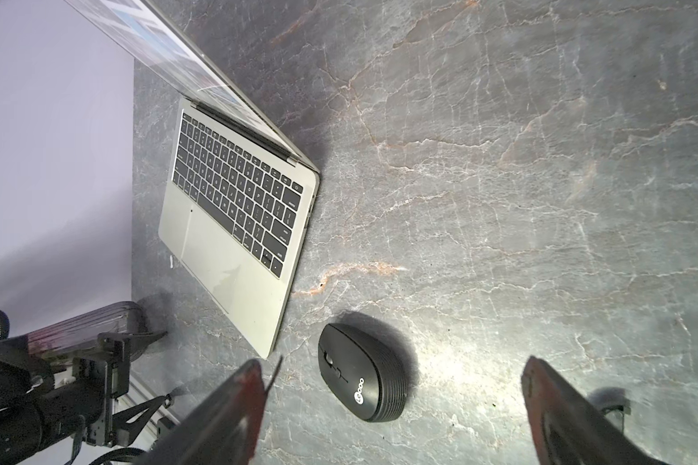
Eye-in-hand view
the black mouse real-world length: 9.4 cm
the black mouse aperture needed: 6.1 cm
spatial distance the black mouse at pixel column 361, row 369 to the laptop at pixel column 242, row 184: 24.9 cm
